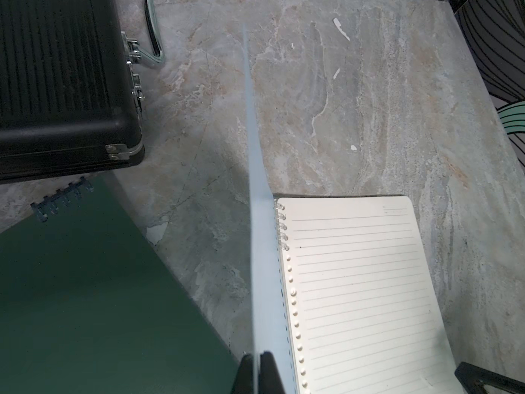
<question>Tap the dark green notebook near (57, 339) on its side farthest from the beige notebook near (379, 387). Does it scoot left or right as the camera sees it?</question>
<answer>right</answer>
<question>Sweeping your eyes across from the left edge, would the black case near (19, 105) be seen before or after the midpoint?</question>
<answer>before</answer>
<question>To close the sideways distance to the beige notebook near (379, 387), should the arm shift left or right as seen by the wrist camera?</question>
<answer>right</answer>
